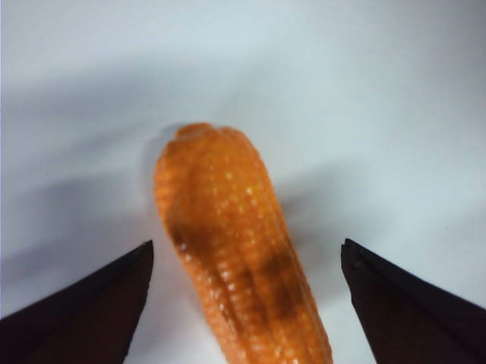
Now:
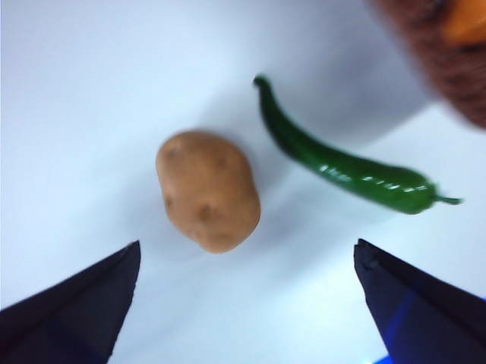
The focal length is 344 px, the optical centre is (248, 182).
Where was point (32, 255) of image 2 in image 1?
out of view
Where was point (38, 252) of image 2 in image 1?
out of view
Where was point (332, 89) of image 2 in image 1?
out of view
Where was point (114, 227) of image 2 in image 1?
out of view
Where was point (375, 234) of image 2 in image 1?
out of view
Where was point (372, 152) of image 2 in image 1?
out of view
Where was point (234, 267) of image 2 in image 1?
out of view
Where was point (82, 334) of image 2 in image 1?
on the gripper
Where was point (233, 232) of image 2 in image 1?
out of view
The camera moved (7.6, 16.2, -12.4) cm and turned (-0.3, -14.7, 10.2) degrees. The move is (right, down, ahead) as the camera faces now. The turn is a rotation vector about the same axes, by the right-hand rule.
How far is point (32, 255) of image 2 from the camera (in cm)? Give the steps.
Match in image 1: out of view, so can't triangulate
Depth by eye ≈ 28.0 cm
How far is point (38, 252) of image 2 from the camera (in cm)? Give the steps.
Match in image 1: out of view, so can't triangulate
Depth by eye ≈ 28.0 cm
